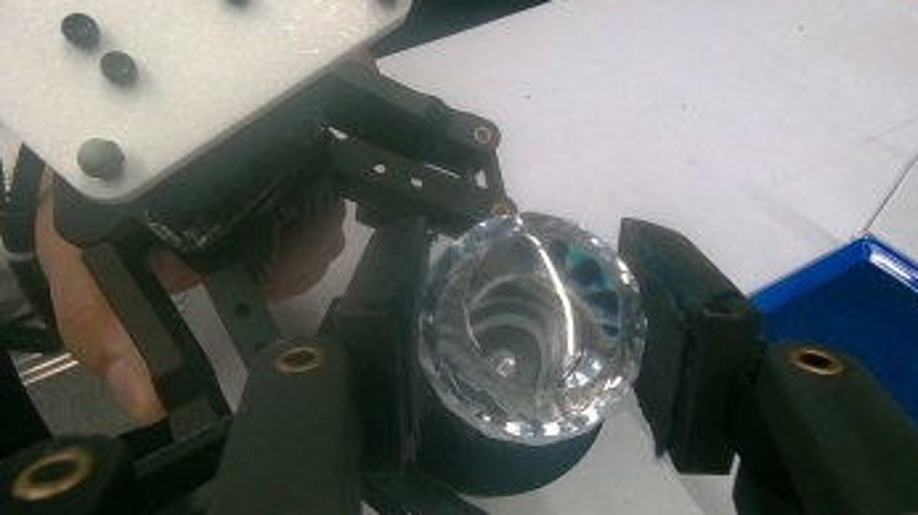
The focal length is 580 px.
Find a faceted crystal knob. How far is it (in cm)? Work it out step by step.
Pixel: (534, 319)
Edges: (516, 439), (548, 218)
Apparent size = √((548 − 516)² + (439 − 218)²) = 223 px
True size ≈ 3.2 cm
Depth = focal length × true size / apparent size = 580 × 3.2 / 223 = 8.3 cm
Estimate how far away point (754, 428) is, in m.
0.072
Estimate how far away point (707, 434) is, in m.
0.079
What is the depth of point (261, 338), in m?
0.131
